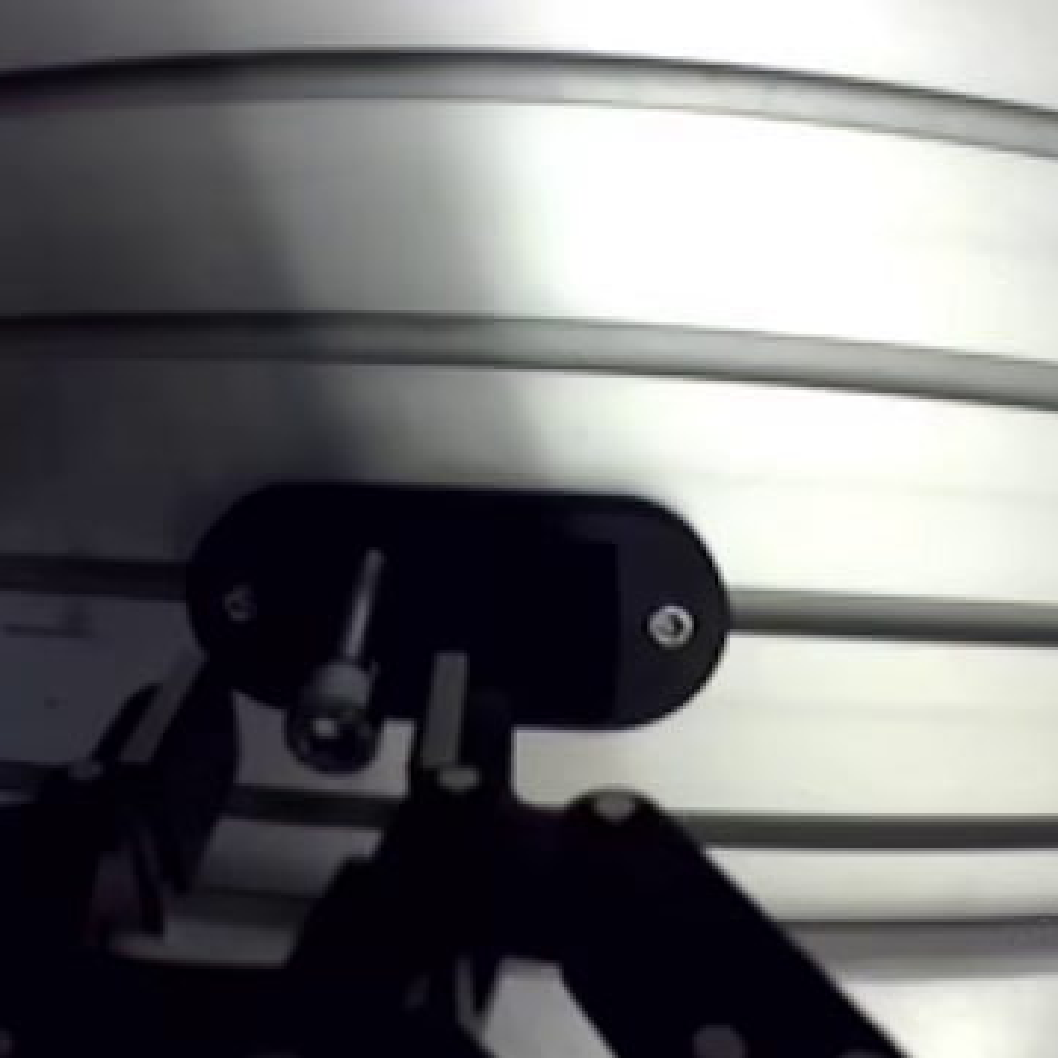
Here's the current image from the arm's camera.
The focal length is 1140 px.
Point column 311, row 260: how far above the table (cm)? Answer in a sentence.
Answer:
Its height is 0.0 cm.
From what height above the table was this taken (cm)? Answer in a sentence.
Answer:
It's 20.9 cm up.
